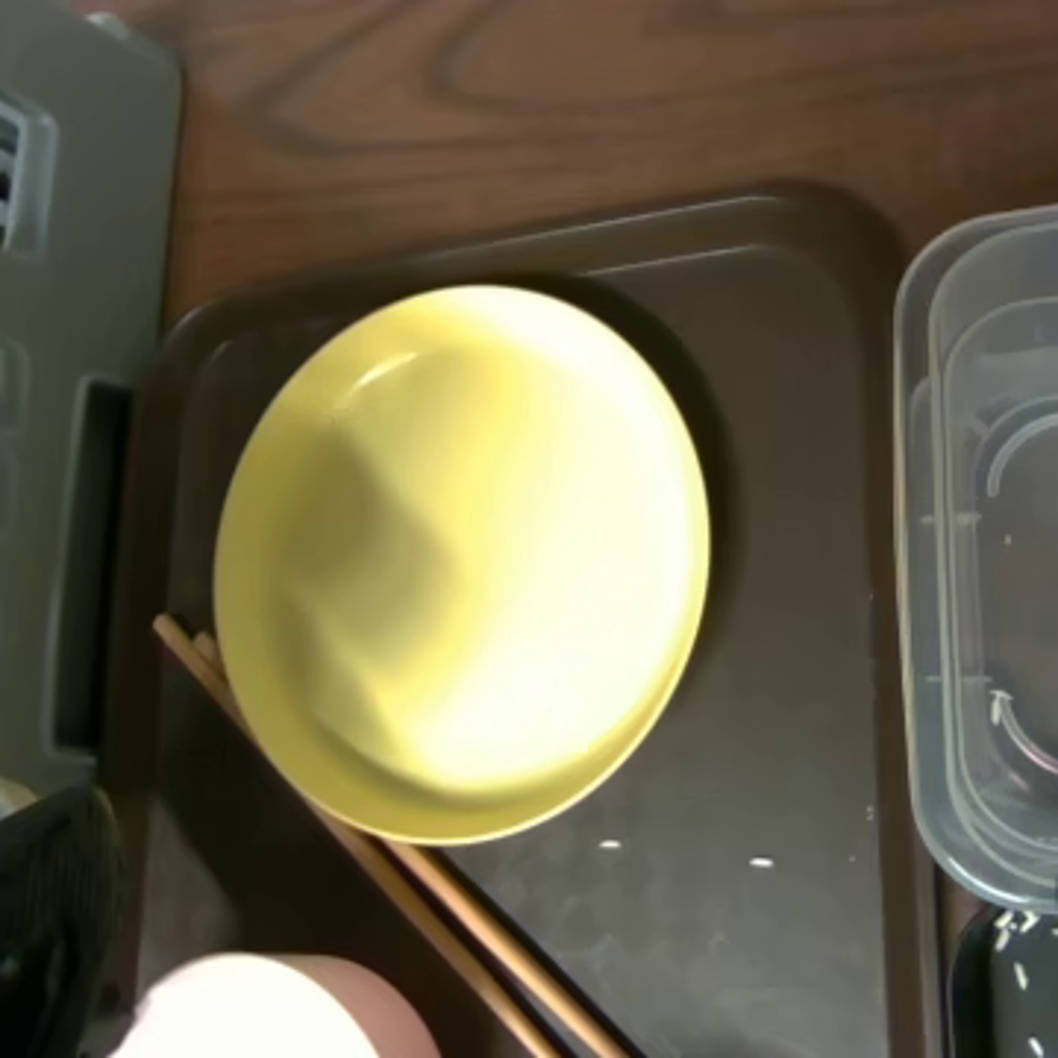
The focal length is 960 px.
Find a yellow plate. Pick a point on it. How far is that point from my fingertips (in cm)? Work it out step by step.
Where the fingertips would meet: at (577, 875), depth ≈ 9.5 cm
Yellow plate: at (465, 533), depth ≈ 33.5 cm
Forward = object depth − fingertip depth = 33.5 − 9.5 = 24.0 cm
Right of the fingertips ≈ -4.0 cm
Down from the fingertips ≈ -3.2 cm
Distance = √(forward² + right² + down²) = √(24.0² + (-4.0)² + (-3.2)²) = 24.5 cm
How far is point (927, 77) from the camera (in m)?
0.304
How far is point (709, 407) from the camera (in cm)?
31.1
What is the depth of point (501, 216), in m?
0.357
